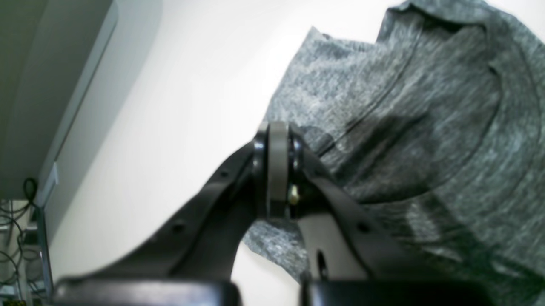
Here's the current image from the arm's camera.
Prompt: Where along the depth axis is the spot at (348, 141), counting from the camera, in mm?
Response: 148 millimeters

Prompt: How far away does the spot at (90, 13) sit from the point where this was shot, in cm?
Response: 46 centimeters

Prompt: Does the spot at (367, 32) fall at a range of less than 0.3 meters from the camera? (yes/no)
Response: yes

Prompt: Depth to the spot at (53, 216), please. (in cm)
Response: 56 centimeters

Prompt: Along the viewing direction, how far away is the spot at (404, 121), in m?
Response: 0.14 meters

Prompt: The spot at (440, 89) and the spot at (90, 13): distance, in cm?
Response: 62 centimeters

